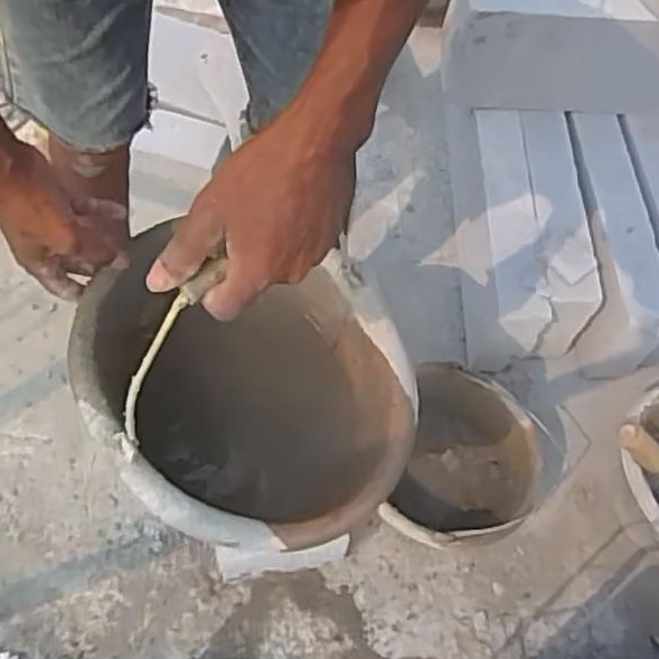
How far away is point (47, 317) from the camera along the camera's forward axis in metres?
1.240

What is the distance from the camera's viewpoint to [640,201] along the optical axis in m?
1.149

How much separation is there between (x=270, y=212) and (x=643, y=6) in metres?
0.905

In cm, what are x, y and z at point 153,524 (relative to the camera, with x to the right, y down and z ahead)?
(-25.6, 27.7, 111.9)

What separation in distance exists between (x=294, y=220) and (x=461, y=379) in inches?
28.16

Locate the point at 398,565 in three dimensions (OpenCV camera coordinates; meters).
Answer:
(0.100, 0.335, 1.122)

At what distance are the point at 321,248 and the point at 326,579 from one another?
2.496 ft

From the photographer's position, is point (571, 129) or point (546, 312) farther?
point (571, 129)

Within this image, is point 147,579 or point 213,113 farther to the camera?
point 213,113

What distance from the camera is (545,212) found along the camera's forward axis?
112.1 centimetres

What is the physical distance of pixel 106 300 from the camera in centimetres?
65.1

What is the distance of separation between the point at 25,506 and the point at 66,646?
20.2 centimetres

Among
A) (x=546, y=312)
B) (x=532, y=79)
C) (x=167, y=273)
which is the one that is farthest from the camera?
(x=532, y=79)

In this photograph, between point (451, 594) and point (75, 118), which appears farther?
point (451, 594)

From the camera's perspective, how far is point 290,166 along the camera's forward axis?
399 millimetres

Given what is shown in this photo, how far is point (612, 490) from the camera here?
1185 millimetres

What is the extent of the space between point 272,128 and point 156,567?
0.856 metres

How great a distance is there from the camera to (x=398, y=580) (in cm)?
111.6

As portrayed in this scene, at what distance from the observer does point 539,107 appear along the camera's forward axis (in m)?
1.209

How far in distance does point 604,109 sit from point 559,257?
0.333 metres

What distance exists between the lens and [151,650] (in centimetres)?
105.9

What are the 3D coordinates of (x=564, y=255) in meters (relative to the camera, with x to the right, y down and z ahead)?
(0.344, -0.111, 1.081)

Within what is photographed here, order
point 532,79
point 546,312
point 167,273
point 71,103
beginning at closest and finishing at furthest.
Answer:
point 167,273 < point 71,103 < point 546,312 < point 532,79
